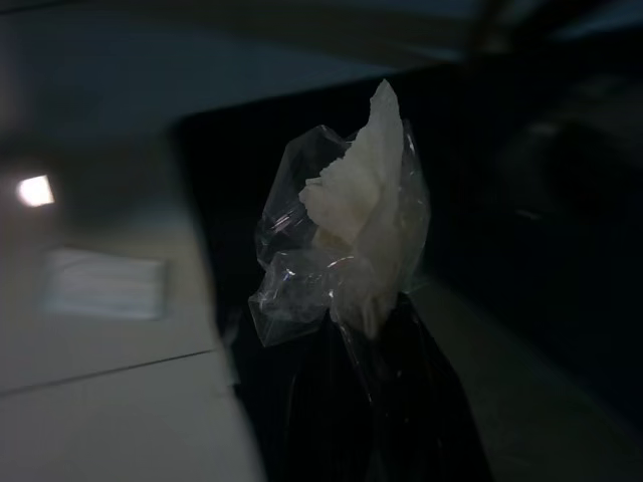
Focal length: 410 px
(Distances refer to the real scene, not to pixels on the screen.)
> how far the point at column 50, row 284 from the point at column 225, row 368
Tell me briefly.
They're about 273 mm apart.
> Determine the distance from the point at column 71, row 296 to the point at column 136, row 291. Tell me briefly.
Looks like 88 mm.
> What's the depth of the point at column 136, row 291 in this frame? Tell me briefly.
About 584 mm.
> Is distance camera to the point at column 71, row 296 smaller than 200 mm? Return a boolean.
false
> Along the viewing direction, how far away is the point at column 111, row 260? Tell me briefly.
577 mm, roughly.
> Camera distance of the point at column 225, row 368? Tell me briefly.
Estimated at 621 mm.
